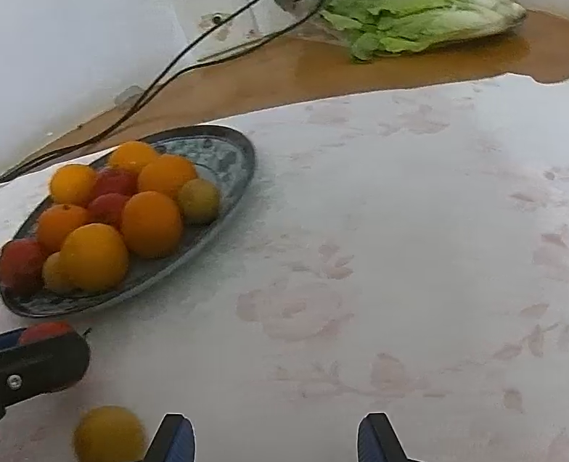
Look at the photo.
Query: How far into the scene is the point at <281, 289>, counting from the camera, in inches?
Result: Approximately 7.5 inches
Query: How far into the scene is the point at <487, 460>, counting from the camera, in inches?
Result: Approximately 4.4 inches
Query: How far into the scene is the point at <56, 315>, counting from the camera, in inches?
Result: Approximately 7.3 inches
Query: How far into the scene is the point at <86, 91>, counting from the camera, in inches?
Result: Approximately 19.5 inches
